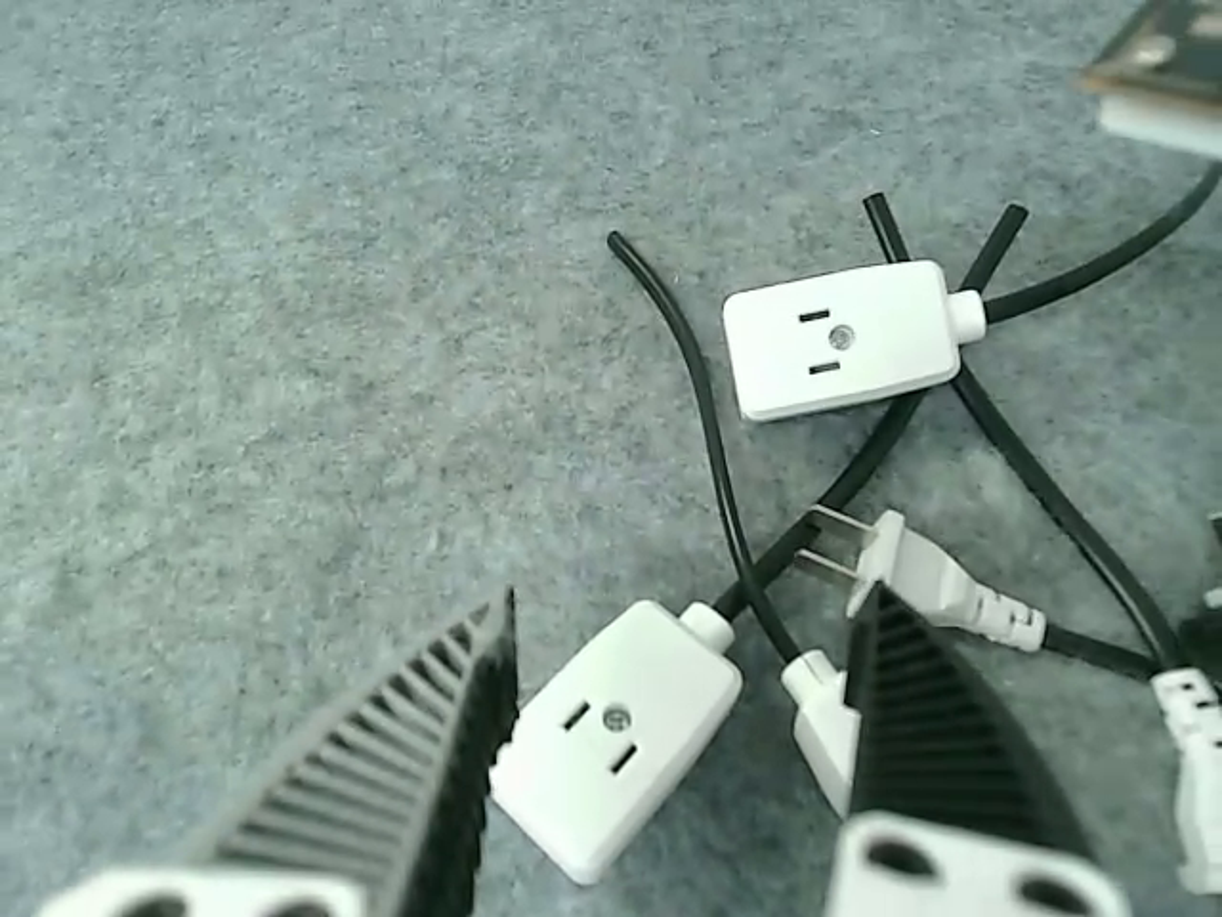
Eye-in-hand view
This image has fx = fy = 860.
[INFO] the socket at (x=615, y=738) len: 5.7 cm
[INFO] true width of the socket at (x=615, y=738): 3.1 cm
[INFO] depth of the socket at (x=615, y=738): 16.3 cm
